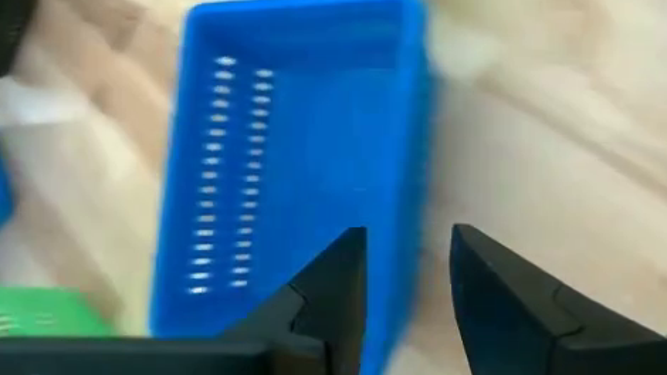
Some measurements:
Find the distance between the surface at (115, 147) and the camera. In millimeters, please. Approximately 348 millimeters.
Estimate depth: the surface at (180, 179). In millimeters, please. Somewhere near 226 millimeters.
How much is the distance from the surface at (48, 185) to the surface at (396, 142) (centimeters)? The distance is about 33.9 centimeters.
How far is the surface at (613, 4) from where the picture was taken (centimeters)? About 18.6 centimeters from the camera.
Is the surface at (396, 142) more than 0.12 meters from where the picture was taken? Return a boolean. True
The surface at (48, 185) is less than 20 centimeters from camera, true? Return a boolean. False
